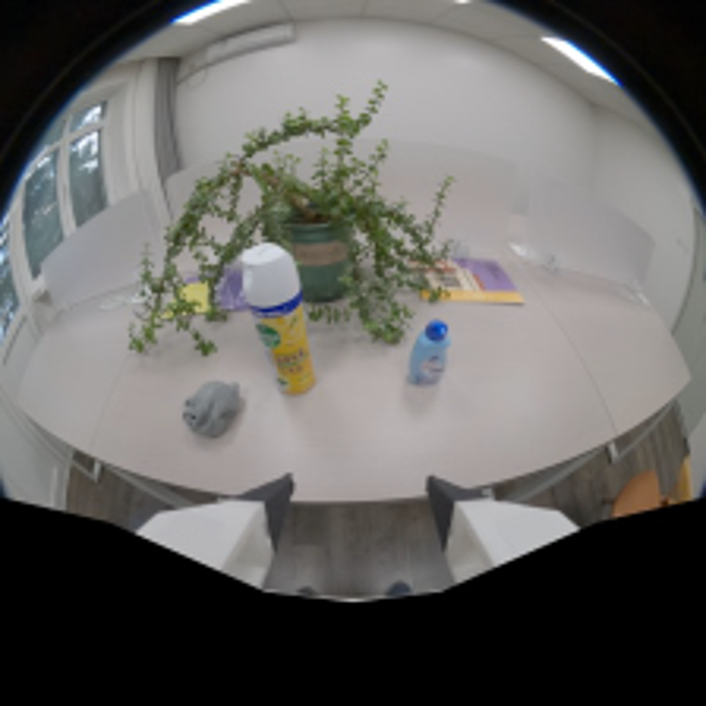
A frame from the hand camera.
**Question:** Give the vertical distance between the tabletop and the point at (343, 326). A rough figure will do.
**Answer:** 0 centimetres

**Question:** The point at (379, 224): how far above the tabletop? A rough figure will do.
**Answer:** 15 centimetres

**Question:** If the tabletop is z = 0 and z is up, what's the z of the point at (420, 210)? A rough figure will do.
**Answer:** 13 centimetres

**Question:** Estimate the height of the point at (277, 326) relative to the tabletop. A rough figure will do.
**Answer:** 14 centimetres

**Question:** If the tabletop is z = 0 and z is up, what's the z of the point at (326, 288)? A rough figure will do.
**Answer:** 4 centimetres

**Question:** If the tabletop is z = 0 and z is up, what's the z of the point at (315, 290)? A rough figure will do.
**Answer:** 4 centimetres

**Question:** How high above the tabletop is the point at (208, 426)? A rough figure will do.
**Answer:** 3 centimetres

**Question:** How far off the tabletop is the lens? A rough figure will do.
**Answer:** 33 centimetres

